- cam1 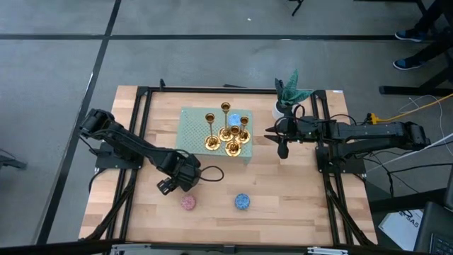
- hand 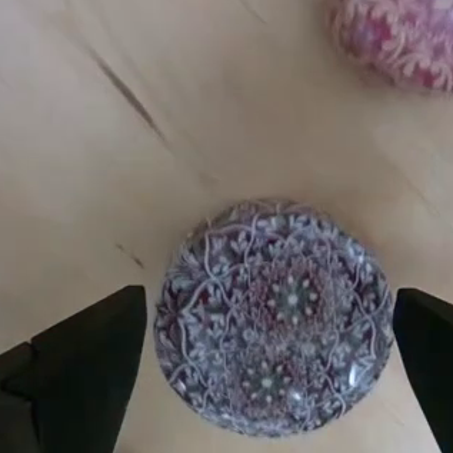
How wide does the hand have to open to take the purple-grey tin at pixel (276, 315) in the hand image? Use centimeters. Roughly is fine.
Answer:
Width-wise, the purple-grey tin at pixel (276, 315) in the hand image comes in at 6 cm.
